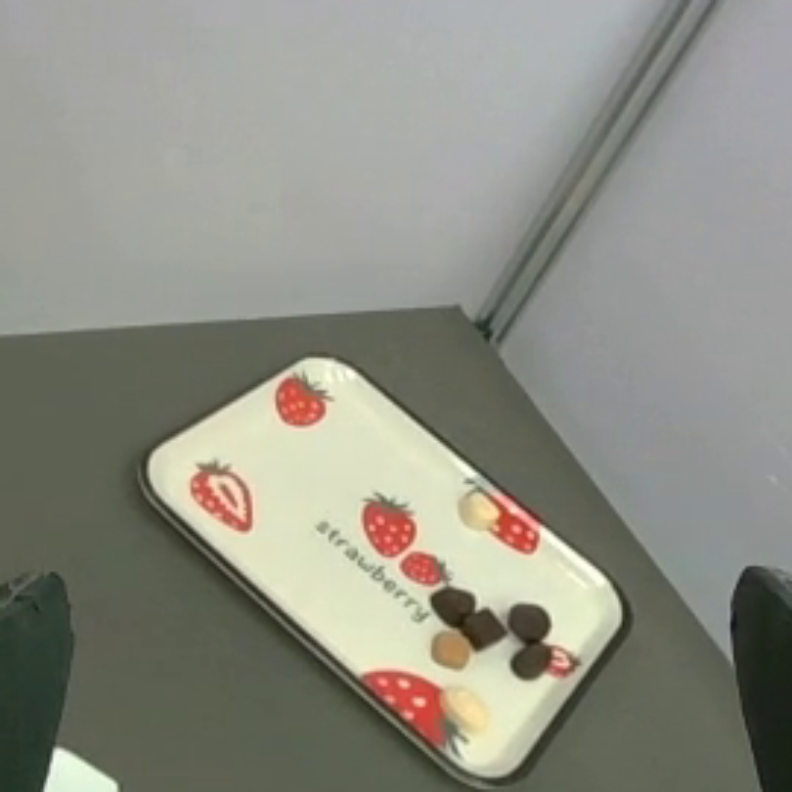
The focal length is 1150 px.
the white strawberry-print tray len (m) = 0.352
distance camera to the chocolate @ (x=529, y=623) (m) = 0.872
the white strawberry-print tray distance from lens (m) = 0.893
